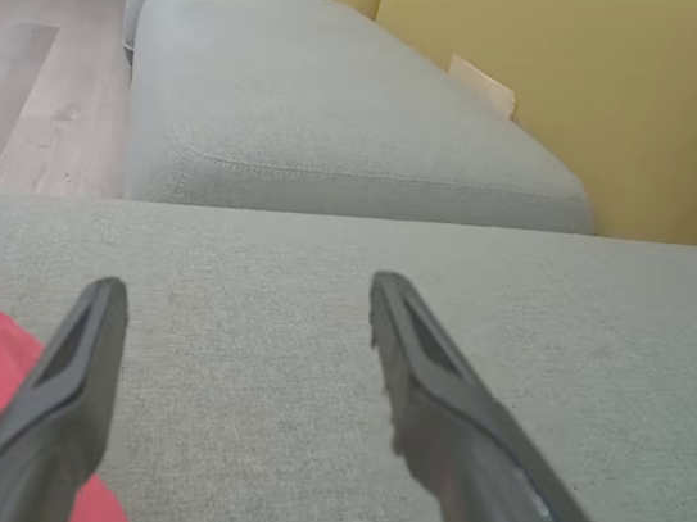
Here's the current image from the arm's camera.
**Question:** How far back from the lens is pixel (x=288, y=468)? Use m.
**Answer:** Approximately 0.27 metres.

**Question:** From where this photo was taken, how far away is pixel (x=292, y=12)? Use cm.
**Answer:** That's 123 centimetres.

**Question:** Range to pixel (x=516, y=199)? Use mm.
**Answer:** It's 773 millimetres away.

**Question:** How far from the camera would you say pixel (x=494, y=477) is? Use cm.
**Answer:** Its depth is about 7 centimetres.

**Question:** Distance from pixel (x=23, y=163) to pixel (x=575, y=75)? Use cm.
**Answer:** 101 centimetres

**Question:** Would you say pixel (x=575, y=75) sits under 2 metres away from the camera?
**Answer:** Yes

